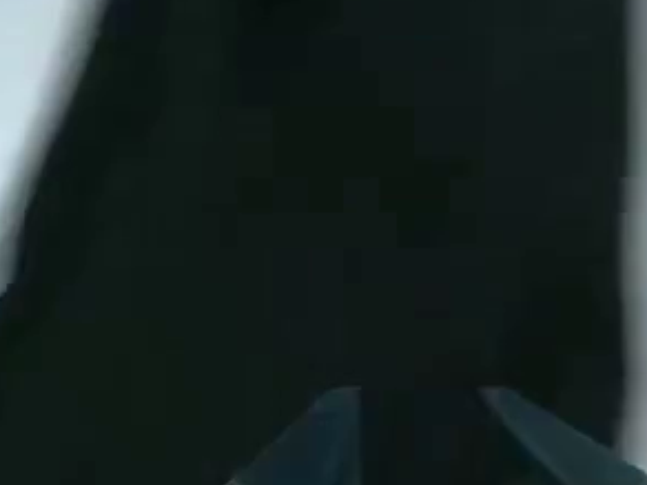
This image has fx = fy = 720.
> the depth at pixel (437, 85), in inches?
9.5
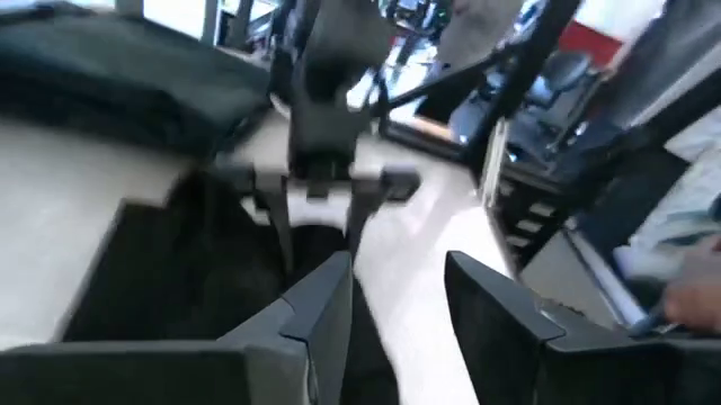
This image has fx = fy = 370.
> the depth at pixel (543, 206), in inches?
27.4
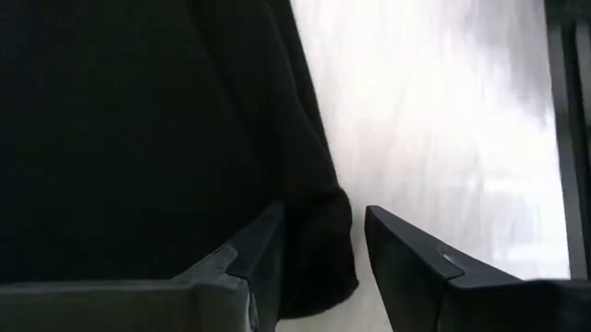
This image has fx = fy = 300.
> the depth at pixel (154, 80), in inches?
4.4
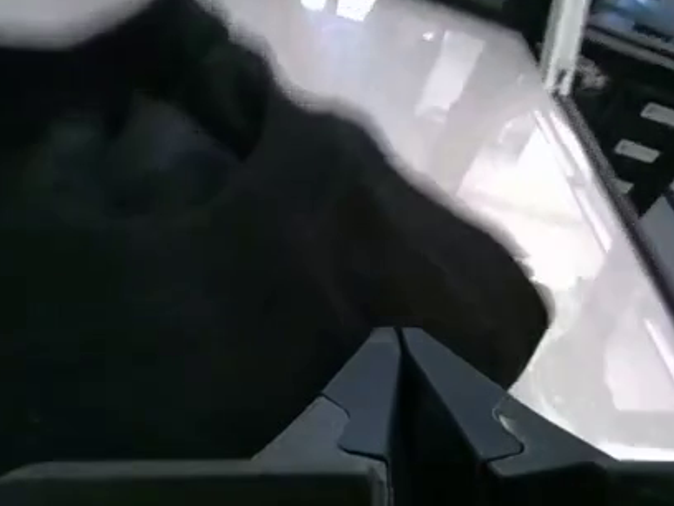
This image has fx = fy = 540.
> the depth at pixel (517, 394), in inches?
7.2
